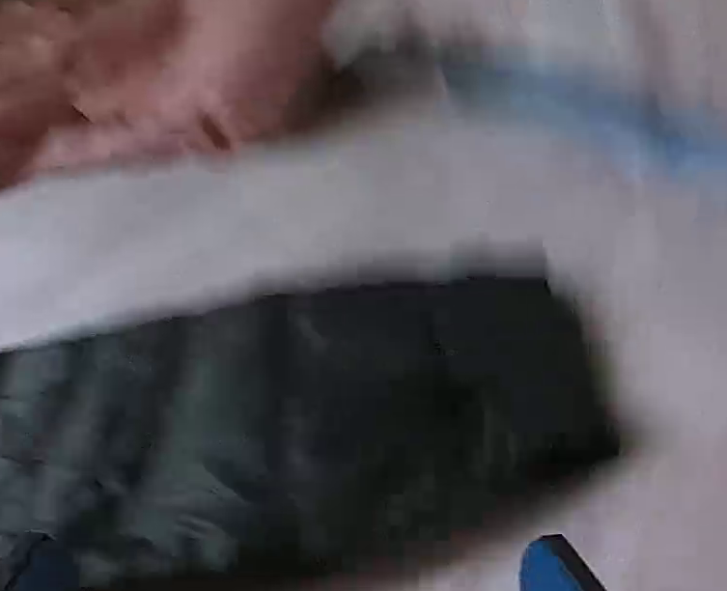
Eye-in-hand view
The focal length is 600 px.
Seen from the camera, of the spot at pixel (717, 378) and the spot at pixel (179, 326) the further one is the spot at pixel (179, 326).
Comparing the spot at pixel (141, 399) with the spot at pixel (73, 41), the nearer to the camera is the spot at pixel (141, 399).
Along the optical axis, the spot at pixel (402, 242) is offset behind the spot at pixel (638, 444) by 12.3 cm.
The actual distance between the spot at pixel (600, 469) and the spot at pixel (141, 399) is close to 16.2 cm.
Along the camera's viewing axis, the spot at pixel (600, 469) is 16.9 cm out.
